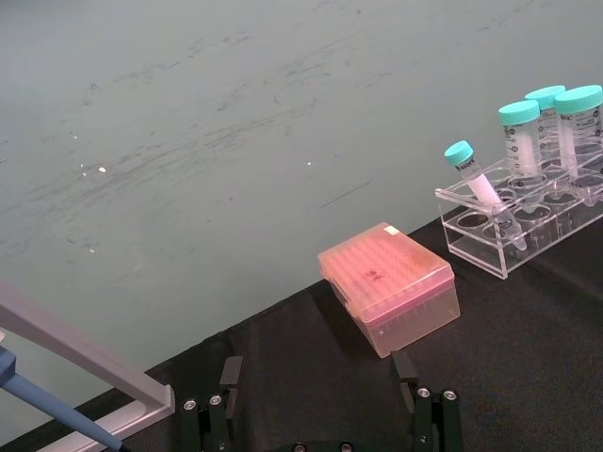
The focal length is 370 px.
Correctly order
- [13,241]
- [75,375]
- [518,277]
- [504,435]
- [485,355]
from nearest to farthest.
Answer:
[504,435] < [485,355] < [518,277] < [13,241] < [75,375]

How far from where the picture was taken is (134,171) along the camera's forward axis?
61.0 centimetres

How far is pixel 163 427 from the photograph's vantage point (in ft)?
1.07

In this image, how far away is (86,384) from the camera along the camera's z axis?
27.55 inches

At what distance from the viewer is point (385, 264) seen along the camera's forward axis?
1.073 feet

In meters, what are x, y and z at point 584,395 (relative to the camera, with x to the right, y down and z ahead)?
(0.172, 0.107, 0.224)

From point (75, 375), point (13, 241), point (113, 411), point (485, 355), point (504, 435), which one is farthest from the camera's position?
point (75, 375)

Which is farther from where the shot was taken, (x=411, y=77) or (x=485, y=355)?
(x=411, y=77)

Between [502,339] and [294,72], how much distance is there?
523 millimetres

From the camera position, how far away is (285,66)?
0.63m

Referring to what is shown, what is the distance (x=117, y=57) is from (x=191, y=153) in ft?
0.58

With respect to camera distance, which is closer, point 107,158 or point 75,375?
point 107,158

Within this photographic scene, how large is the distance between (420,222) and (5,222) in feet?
2.49

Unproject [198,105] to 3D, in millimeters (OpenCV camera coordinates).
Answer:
(-172, -188, 607)

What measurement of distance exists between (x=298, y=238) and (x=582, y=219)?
1.549 feet

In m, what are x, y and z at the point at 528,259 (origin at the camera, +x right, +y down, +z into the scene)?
(0.209, 0.036, 0.342)

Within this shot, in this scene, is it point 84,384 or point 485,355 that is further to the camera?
point 84,384

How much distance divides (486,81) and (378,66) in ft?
0.82

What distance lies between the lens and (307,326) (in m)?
0.38

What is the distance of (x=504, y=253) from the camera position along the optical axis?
0.35m

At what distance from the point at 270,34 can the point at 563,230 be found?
0.51 meters

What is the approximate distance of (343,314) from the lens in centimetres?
37.5

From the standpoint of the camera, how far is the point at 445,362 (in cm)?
28.0
